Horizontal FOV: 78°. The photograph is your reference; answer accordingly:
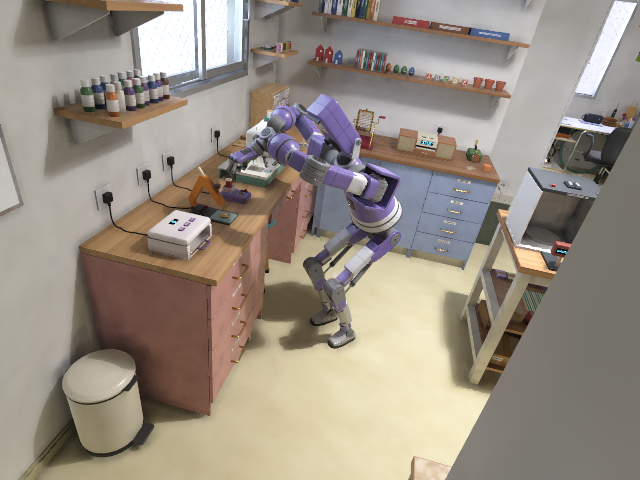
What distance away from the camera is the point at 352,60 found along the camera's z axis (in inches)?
121.50

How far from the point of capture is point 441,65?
296.9 cm

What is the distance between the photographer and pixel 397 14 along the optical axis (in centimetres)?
287.3

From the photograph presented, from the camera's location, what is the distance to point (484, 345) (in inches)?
81.80

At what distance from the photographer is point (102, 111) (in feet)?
4.192

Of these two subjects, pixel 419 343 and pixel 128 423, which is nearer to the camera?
pixel 128 423

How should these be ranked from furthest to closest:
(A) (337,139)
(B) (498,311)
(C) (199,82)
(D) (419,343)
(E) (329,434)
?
(D) (419,343) > (C) (199,82) > (B) (498,311) > (E) (329,434) > (A) (337,139)

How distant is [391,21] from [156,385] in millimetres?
2816

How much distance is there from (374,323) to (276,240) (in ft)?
3.015

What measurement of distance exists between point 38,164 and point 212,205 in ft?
2.452

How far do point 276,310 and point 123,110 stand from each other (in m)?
1.532

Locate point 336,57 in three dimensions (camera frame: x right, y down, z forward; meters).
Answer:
(0.123, -1.366, 2.965)

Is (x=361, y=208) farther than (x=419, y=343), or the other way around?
(x=419, y=343)

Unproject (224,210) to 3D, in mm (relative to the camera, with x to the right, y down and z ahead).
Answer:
(-448, -138, 1857)

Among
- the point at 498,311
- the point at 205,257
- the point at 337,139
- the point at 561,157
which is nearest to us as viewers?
the point at 205,257

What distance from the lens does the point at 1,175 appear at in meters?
1.110

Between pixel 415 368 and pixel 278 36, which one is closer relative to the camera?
pixel 415 368

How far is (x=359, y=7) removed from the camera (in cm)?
274.3

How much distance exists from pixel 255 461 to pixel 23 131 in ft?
4.870

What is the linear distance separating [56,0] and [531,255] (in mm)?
2017

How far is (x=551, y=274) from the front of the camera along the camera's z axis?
69.04 inches

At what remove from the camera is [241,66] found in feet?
8.445

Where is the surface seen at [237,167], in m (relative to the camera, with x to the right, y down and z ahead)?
(-0.343, -0.301, 1.647)
